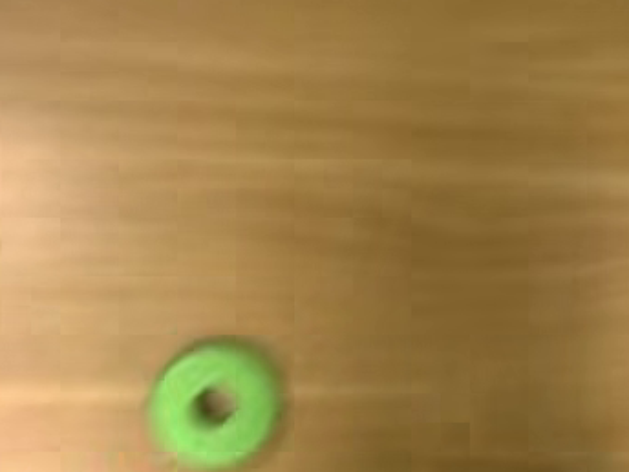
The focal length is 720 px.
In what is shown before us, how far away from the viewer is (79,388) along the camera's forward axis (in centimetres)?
31.0

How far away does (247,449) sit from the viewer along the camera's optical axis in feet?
0.969

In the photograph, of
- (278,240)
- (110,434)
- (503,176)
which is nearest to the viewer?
(110,434)

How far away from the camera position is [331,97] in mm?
361

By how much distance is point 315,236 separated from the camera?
34.2cm

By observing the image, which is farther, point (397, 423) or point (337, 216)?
point (337, 216)

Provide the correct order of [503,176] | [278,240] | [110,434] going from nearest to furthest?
1. [110,434]
2. [278,240]
3. [503,176]

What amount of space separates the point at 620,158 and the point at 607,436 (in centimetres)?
15.2

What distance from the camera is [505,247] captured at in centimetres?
35.6

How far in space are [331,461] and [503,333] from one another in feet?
0.344

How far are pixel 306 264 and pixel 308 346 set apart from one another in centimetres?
3.8

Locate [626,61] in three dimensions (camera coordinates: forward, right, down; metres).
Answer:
(0.396, 0.177, -0.100)

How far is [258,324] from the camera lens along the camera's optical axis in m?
0.328

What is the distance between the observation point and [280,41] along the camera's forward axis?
36.4cm

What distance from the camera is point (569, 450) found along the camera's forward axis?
334 millimetres

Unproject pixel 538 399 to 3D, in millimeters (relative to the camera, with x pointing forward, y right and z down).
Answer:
(338, 111, 81)

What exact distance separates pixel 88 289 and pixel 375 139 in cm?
15.0

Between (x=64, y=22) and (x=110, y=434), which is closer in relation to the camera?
(x=110, y=434)

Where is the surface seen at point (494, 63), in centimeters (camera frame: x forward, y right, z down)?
(38.1, 9.6, -9.2)

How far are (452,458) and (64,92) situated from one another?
0.793 ft

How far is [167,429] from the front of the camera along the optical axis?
0.962 feet

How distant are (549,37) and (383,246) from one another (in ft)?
0.512

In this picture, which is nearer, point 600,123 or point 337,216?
point 337,216
